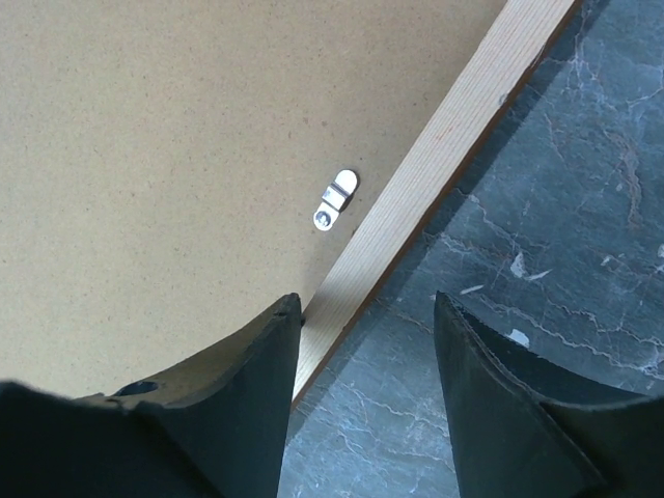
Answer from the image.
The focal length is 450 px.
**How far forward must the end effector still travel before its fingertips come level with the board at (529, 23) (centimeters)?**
4.5

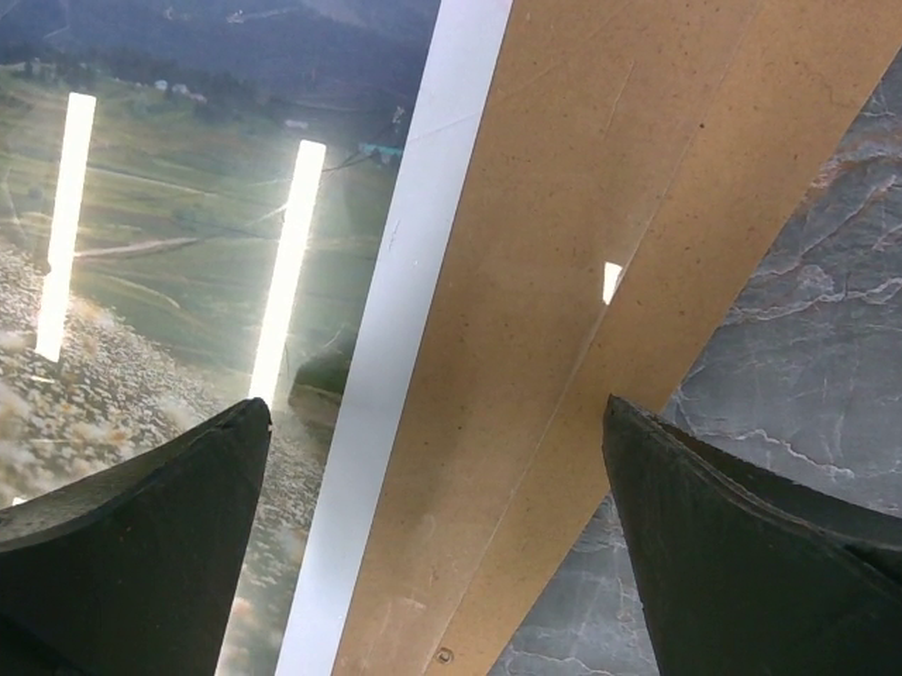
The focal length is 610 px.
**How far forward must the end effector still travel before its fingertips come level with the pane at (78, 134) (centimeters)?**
6.0

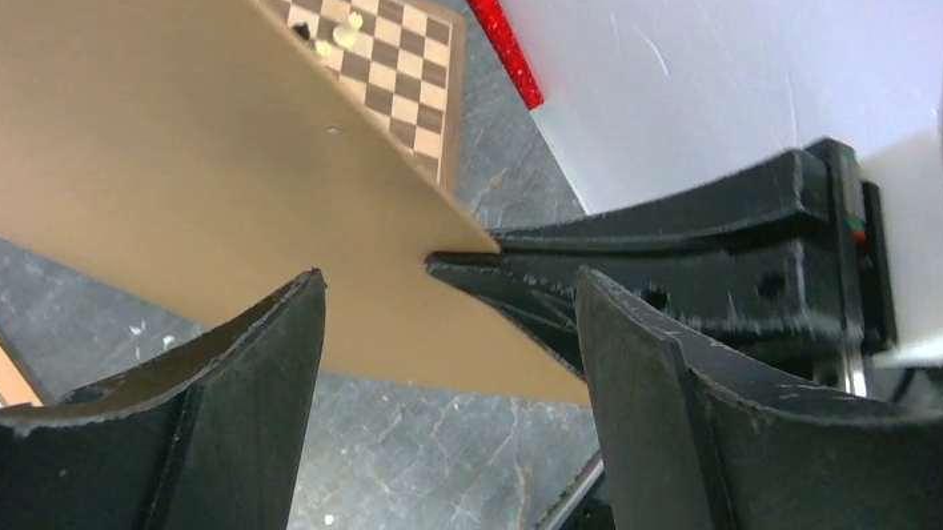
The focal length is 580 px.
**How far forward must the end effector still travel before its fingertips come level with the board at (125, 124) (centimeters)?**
5.3

